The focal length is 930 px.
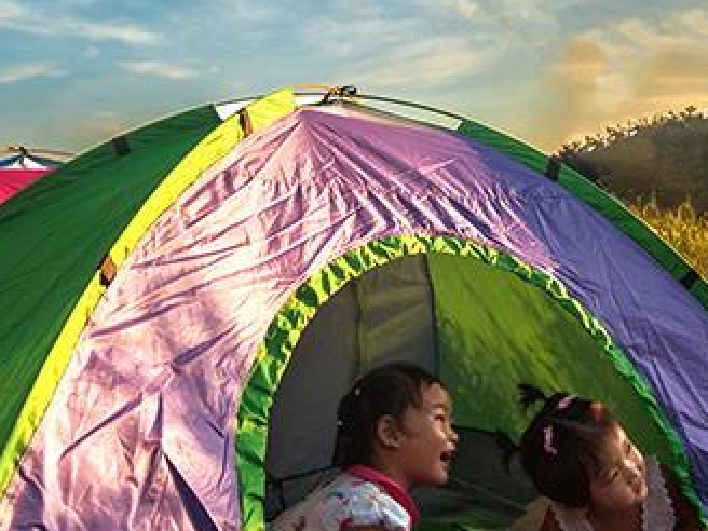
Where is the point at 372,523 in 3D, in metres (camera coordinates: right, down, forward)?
(0.06, 0.69, 2.56)

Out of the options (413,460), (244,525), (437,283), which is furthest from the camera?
(437,283)

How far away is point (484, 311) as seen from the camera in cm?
415

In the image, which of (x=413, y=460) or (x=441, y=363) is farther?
(x=441, y=363)

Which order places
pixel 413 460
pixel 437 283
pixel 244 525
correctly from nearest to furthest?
pixel 244 525 < pixel 413 460 < pixel 437 283

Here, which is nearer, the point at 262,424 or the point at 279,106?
the point at 262,424

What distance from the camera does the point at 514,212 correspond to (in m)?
3.11

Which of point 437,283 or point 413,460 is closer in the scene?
point 413,460

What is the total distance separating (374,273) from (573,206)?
126 cm

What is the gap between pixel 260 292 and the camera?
2.64 m

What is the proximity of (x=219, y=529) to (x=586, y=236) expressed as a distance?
5.19 feet

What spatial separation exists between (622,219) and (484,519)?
1594 mm

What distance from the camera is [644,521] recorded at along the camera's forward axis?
10.1 ft

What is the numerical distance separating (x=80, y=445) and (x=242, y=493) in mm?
404

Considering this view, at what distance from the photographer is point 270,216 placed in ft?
9.17

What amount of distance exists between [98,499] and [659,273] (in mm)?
1959

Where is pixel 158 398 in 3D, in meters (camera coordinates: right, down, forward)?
(-0.48, 0.33, 2.44)

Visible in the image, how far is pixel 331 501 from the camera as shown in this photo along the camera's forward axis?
2.68 metres

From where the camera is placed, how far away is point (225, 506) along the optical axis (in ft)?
7.79

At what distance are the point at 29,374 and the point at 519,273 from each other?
146cm

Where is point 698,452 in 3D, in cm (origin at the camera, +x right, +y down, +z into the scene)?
(111, 60, 290)

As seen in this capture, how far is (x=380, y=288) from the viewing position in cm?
430

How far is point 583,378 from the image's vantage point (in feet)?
11.9
